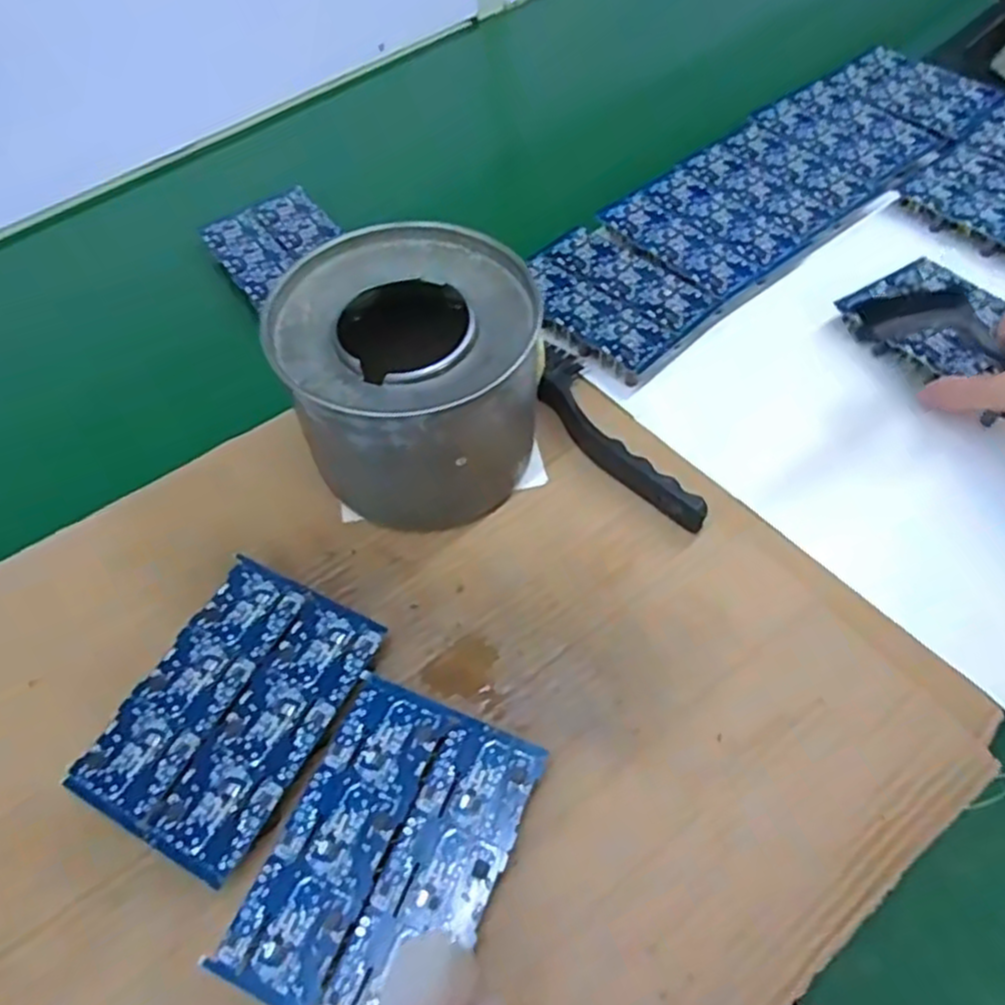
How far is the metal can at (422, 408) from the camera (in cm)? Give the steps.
Edge pixels: (401, 223), (403, 532)
Actual size: about 17.7 cm
Apparent size = sqrt((403 - 401)^2 + (532 - 223)^2) = 309 px
Focal length: about 720 px
Depth = focal length * actual size / apparent size = 720 * 17.7 / 309 = 41.2 cm
